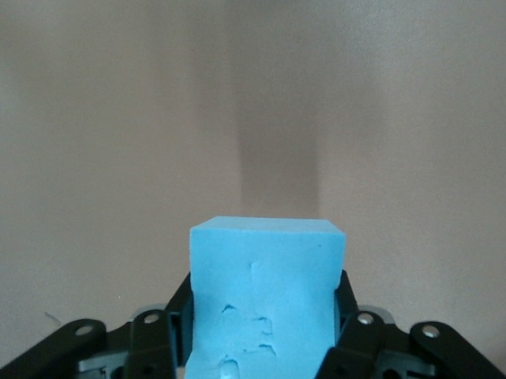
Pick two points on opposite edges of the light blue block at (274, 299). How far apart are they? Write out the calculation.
Physical span ≈ 5.5 cm
Opposite edges: (194, 297), (334, 301)
Apparent span = sqrt((334 - 194)^2 + (301 - 297)^2) = 140 px
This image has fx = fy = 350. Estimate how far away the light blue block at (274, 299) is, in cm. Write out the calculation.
Depth = focal length * physical span / apparent span = 350 * 5.5 / 140 = 13.8 cm
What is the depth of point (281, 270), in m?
0.14
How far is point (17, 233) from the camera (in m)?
0.34
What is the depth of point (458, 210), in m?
0.26
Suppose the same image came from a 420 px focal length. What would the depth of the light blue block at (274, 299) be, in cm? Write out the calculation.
Depth = focal length * physical span / apparent span = 420 * 5.5 / 140 = 16.5 cm
